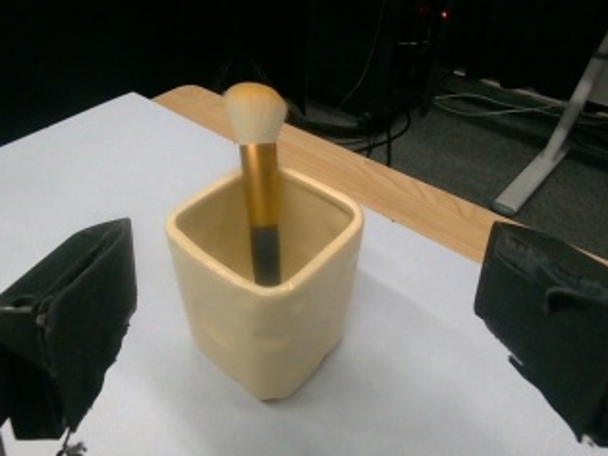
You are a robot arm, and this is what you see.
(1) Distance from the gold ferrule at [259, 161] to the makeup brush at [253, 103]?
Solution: Close to 3.1 cm.
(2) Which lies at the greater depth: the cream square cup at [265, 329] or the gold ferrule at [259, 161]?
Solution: The gold ferrule is the farther one.
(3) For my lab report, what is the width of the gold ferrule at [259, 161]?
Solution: 1.9 cm wide.
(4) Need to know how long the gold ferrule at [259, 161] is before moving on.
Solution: About 4.3 cm.
